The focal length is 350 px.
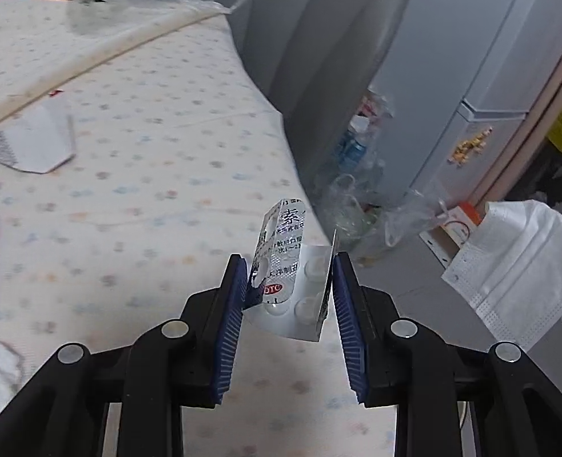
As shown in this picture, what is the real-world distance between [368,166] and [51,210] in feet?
3.479

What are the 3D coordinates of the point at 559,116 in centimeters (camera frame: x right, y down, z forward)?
(112.0, -39.5, 102.5)

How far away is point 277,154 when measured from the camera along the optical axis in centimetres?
29.5

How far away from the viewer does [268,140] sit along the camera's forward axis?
30.5cm

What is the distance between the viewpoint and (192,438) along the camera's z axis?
0.496 ft

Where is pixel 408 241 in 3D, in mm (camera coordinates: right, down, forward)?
(488, 60, 1296)

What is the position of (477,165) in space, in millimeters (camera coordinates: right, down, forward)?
(721, -212, 1135)

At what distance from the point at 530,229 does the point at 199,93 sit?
12.26 inches

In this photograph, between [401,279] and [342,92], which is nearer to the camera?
[342,92]

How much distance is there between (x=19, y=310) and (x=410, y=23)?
1.192 m

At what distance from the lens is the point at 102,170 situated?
236 mm

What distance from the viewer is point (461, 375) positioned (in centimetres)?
6.8

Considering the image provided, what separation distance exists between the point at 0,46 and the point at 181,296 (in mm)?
402

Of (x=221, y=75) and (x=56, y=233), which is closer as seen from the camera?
(x=56, y=233)

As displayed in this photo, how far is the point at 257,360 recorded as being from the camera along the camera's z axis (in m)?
0.187

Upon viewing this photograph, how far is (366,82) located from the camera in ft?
1.785

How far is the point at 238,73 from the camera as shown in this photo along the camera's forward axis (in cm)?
37.0

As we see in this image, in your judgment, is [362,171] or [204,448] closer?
[204,448]

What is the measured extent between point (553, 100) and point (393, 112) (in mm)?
636

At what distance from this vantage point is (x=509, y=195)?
1617mm

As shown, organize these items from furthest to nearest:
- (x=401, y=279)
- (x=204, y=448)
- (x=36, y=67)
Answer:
(x=401, y=279) > (x=36, y=67) > (x=204, y=448)

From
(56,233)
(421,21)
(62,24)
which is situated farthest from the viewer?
(421,21)

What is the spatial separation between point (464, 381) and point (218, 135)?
270 millimetres
